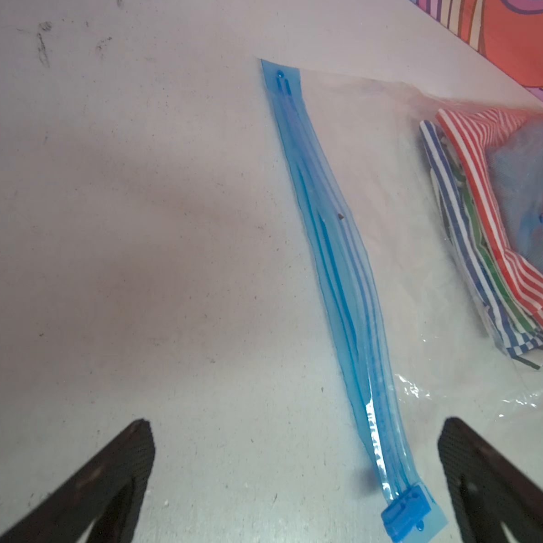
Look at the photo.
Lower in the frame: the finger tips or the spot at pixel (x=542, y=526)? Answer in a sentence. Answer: In the frame, the spot at pixel (x=542, y=526) appears lower than the finger tips.
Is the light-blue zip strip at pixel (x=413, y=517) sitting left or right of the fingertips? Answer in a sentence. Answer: From the hand's current position, the light-blue zip strip is to the right.
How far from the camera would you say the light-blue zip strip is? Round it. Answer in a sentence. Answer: The light-blue zip strip sits 19cm from the camera.
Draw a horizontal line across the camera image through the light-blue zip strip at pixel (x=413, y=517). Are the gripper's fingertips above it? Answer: Yes.
